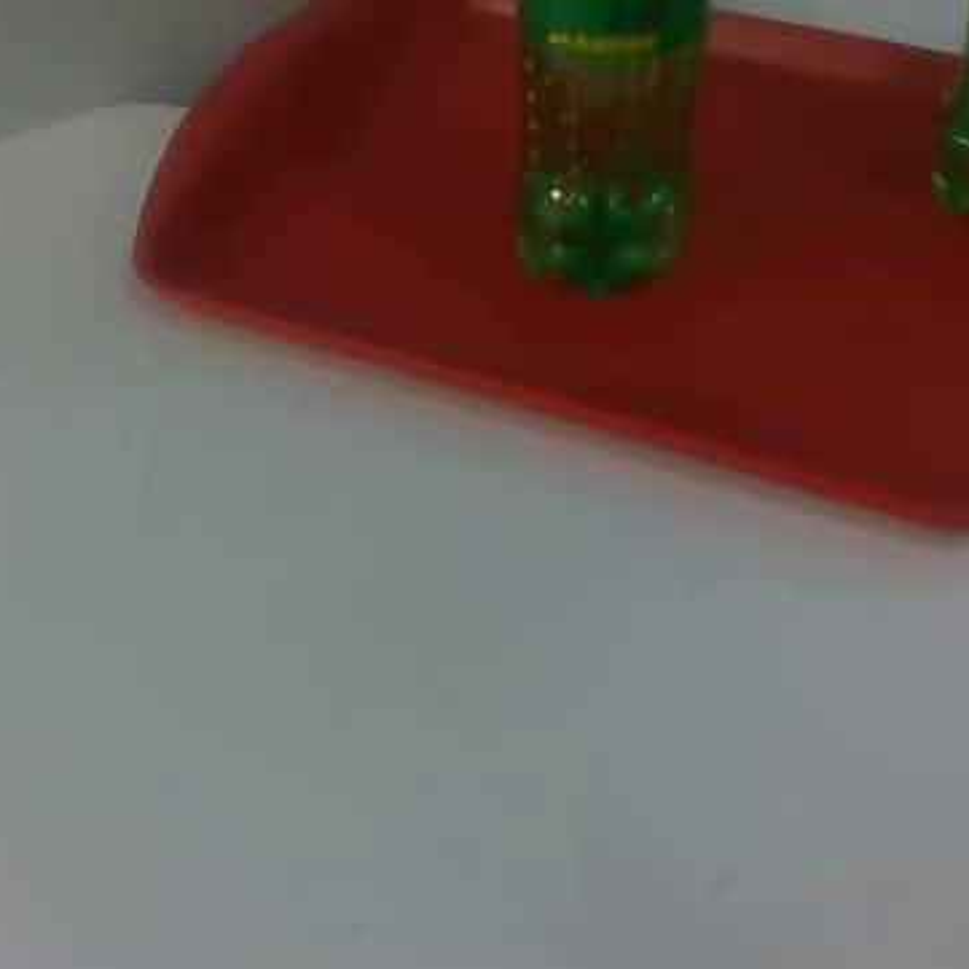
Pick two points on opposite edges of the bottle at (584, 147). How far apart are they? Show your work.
Physical span ≈ 5.8 cm
Endpoints: (524, 147), (691, 147)
Span in the image = 691 - 524 = 167 px
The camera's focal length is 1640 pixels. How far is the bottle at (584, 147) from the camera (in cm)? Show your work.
Distance from the camera = focal length · physical span / span in the image = 1640 · 5.8 / 167 = 57.0 cm
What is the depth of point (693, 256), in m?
0.629
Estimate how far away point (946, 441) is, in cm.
55.0
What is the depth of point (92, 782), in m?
0.501
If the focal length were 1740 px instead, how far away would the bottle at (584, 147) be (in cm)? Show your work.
Distance from the camera = focal length · physical span / span in the image = 1740 · 5.8 / 167 = 60.4 cm
